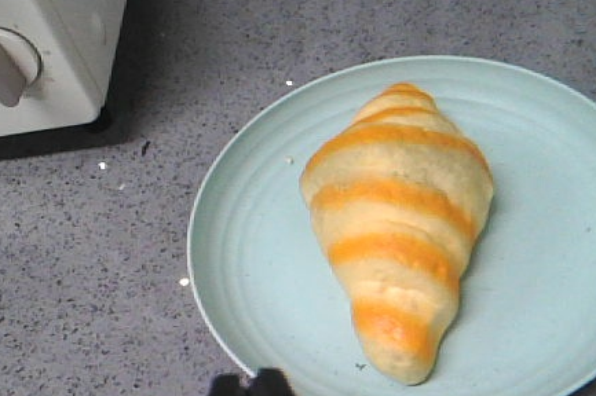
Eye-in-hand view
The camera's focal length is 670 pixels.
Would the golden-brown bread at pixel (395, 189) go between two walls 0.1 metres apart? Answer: yes
